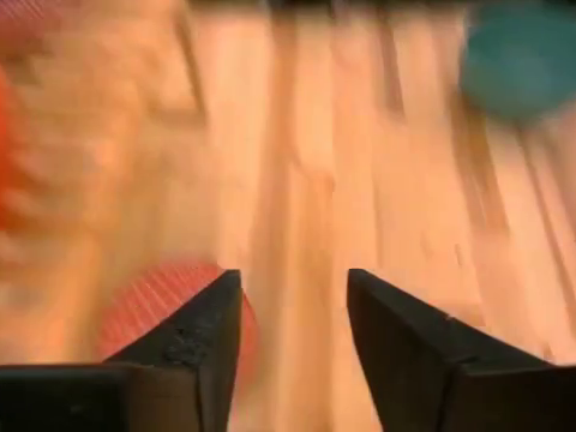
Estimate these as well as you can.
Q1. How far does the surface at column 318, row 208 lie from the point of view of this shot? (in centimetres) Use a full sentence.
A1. The camera sees the surface at column 318, row 208 at a depth of 43.6 cm.

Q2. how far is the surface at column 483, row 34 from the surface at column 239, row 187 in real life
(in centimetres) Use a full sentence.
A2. Measured point to point, the surface at column 239, row 187 and the surface at column 483, row 34 are 34.5 cm apart.

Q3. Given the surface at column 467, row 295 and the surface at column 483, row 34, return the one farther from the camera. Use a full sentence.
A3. Of the surface at column 467, row 295 and the surface at column 483, row 34, the more distant from the viewpoint is the surface at column 483, row 34.

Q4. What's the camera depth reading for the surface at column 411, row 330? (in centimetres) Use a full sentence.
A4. The depth at the surface at column 411, row 330 is 7.1 cm.

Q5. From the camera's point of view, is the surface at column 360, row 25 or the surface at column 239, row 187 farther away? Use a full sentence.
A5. Of the pair the surface at column 239, row 187 and the surface at column 360, row 25, the one farther out is the surface at column 360, row 25.

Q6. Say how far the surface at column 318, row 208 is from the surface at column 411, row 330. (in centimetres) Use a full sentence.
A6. Measured in 3D, the distance from the surface at column 318, row 208 to the surface at column 411, row 330 is 36.6 cm.

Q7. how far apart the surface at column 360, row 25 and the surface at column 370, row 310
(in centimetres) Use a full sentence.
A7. As the crow flies, the surface at column 360, row 25 to the surface at column 370, row 310 is 60.1 cm.

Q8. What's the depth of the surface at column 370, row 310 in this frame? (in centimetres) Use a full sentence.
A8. The estimated depth of the surface at column 370, row 310 from the camera is 8.9 cm.

